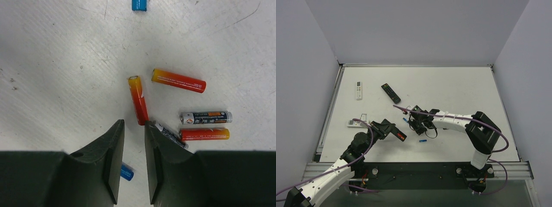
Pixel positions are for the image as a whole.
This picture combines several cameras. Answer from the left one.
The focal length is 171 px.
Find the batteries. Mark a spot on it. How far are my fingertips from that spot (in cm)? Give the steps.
Where the fingertips would meet: at (133, 124), depth ≈ 14.9 cm
Batteries: at (179, 80), depth ≈ 13.3 cm
Forward = object depth − fingertip depth = 13.3 − 14.9 = -1.6 cm
Right of the fingertips ≈ 3.6 cm
Down from the fingertips ≈ -3.6 cm
Total distance = √(forward² + right² + down²) = √((-1.6)² + 3.6² + (-3.6)²) = 5.3 cm
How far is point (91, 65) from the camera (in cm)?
14.0
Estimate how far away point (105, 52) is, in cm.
13.5
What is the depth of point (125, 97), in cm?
15.0
